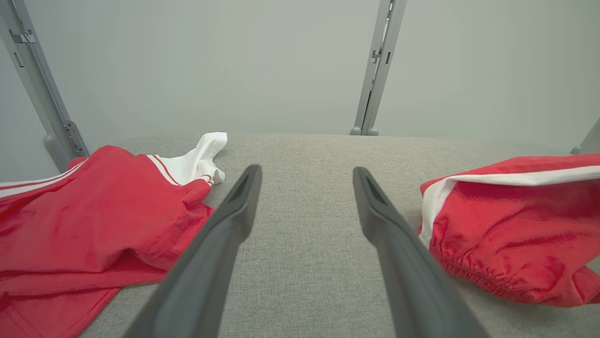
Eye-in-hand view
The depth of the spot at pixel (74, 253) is 181 millimeters.
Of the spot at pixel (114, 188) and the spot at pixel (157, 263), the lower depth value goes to the spot at pixel (157, 263).
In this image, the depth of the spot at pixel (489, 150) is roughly 465 millimeters.
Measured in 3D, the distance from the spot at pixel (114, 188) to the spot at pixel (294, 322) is 218 millimeters.
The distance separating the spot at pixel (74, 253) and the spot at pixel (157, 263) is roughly 72 millimeters.
